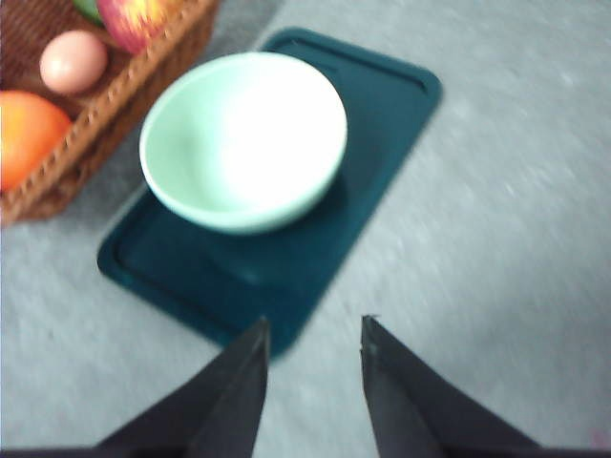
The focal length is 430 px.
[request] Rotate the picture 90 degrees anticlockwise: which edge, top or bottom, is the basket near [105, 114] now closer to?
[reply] Bottom.
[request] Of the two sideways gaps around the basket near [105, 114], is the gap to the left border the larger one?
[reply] No.
